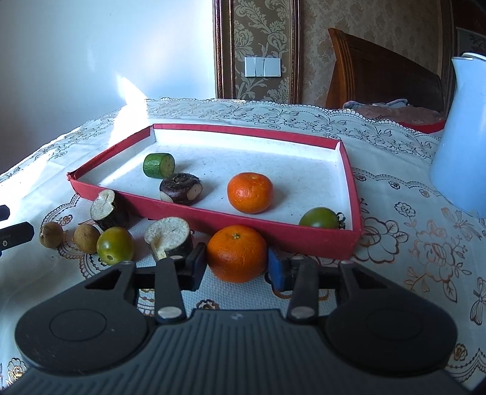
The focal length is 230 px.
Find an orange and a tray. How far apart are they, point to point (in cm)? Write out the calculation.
Orange: at (237, 250), depth ~ 12.7 cm
Tray: at (309, 173), depth ~ 27.7 cm
Offset in the image plane ~ 10.9 cm
Depth offset = 27.7 - 12.7 = 15.0 cm
Total distance = sqrt(offset in the image plane**2 + depth offset**2) = sqrt(10.9**2 + 15.0**2) = 18.5 cm
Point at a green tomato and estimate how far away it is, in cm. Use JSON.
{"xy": [115, 246], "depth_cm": 15.5}
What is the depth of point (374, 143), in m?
0.38
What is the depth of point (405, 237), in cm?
17.7
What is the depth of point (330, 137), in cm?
39.0
